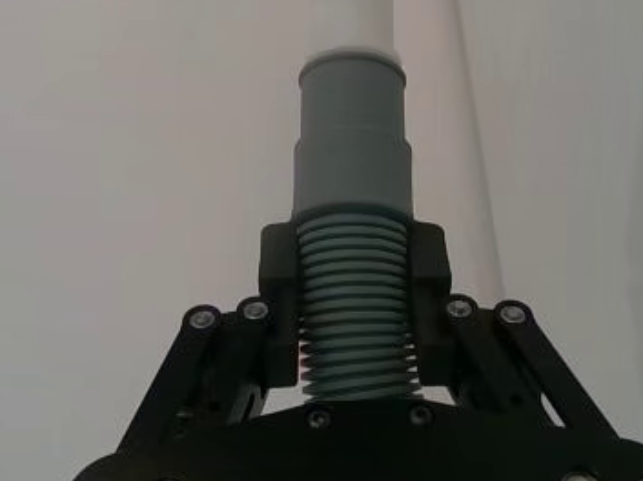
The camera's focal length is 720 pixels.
I want to know how far the spot at column 510, row 124 is from the spot at column 286, row 286. Measure in inches. Number only. -> 6.9
Between the spot at column 356, row 480 and the spot at column 166, row 97, how far is it? Measure in inches. Number only. -> 12.3
what is distance of the spot at column 166, row 97 to the camera
Measure in inches. Number only. -> 14.9
When you look at this photo, can you tell me which of the two, the spot at column 286, row 286 or the spot at column 35, row 423, is positioned farther away from the camera that took it? -> spot at column 35, row 423
Is the spot at column 356, row 480 or the spot at column 166, row 199 the nearer one? -> spot at column 356, row 480
Which one is less deep in the scene, the spot at column 510, row 124 or the spot at column 330, row 423? -> spot at column 330, row 423
Work out how far the spot at column 35, row 423 is from the spot at column 166, row 199. Measure in inches. Number only. -> 4.8
